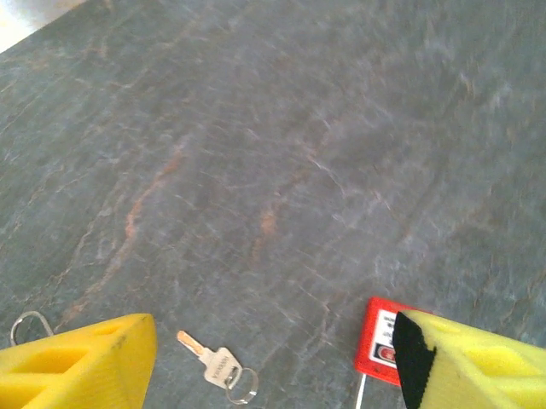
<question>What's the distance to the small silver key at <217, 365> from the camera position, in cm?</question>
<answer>about 22.5 centimetres</answer>
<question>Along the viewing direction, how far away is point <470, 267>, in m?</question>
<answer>about 0.222 metres</answer>
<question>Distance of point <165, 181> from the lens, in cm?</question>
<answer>about 28.1 centimetres</answer>
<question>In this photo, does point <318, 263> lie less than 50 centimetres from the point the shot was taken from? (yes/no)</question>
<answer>yes</answer>
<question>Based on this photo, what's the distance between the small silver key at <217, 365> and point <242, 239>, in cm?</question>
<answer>about 8.8 centimetres</answer>
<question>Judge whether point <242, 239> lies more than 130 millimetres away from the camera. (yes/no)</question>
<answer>yes</answer>
